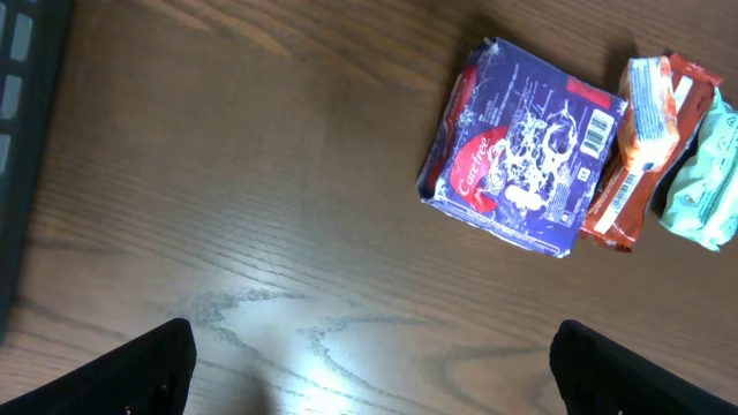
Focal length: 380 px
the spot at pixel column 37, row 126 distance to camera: 10.3 in.
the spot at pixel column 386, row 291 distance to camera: 12.6 in.
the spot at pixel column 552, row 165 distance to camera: 10.3 in.
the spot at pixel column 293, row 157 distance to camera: 11.7 in.
